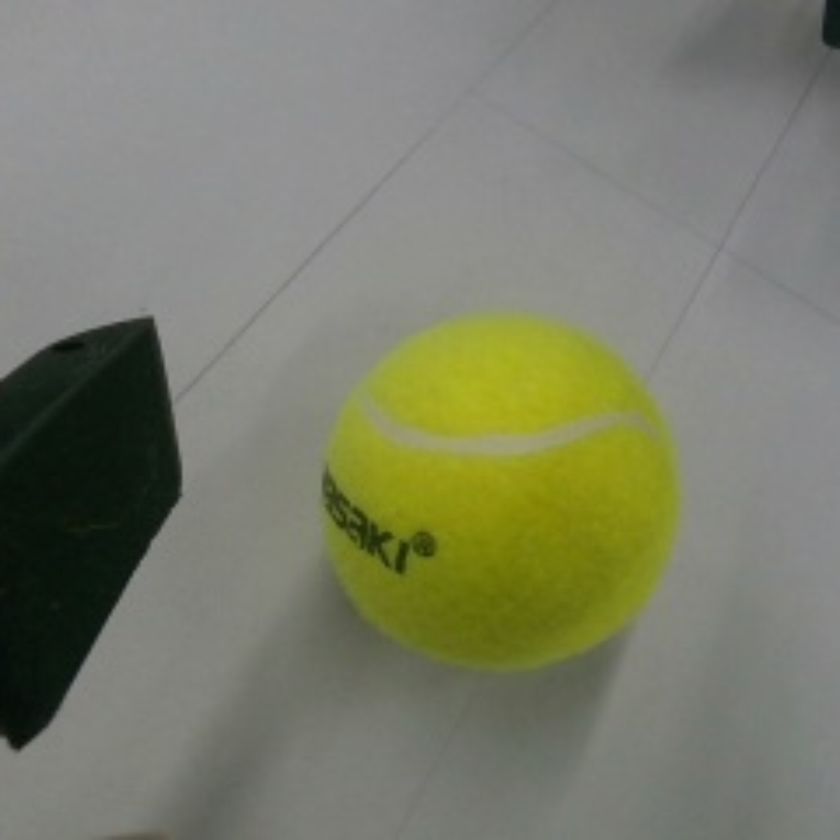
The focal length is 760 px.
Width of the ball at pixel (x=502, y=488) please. It's about 0.061 meters across.
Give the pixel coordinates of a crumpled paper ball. The camera can't see the crumpled paper ball from here.
